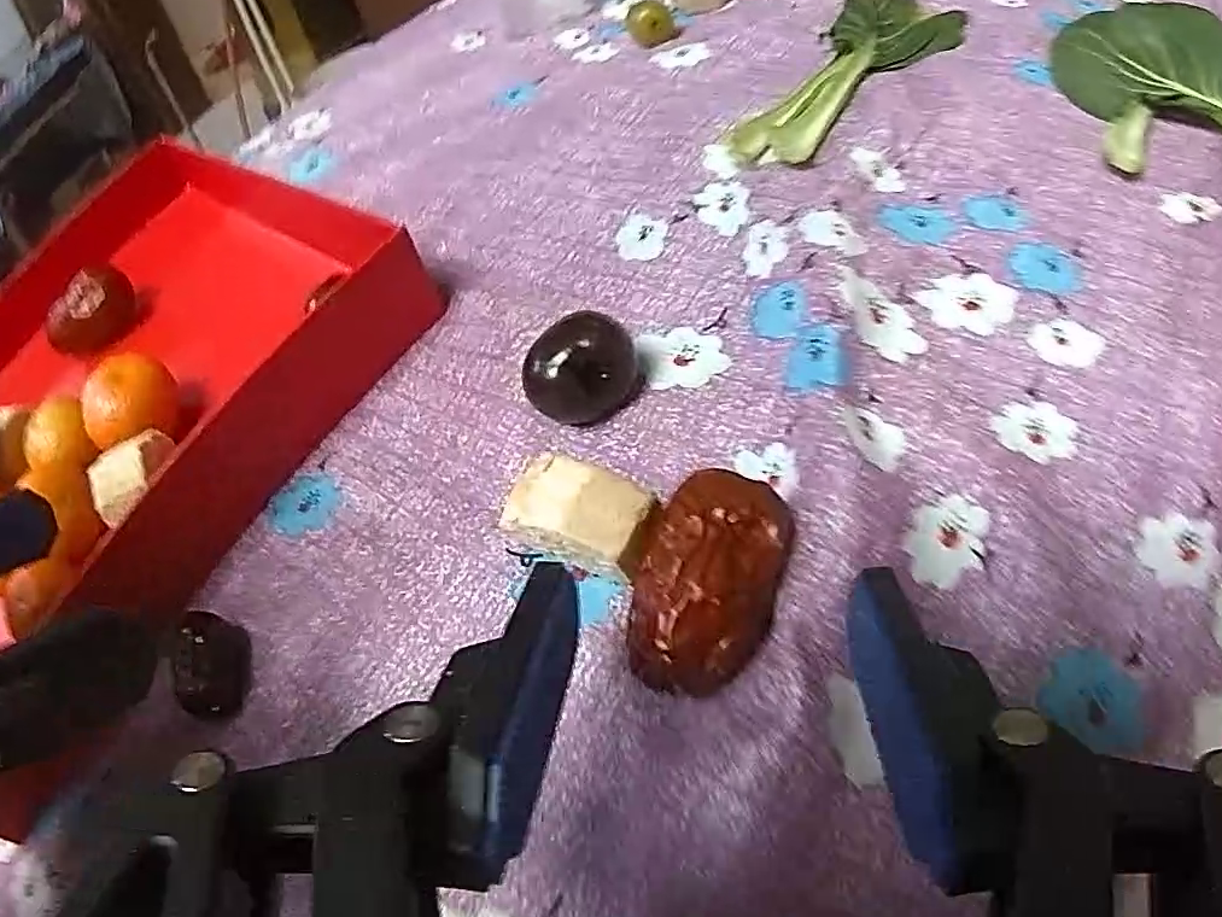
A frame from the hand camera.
width across the dark plum	2.9 cm
depth order the dark plum vs the red date - farther	The dark plum
distance the red date seen at (707,578) to the dark plum seen at (582,368)	6.6 cm
lens-to-pale cube distance	14.0 cm
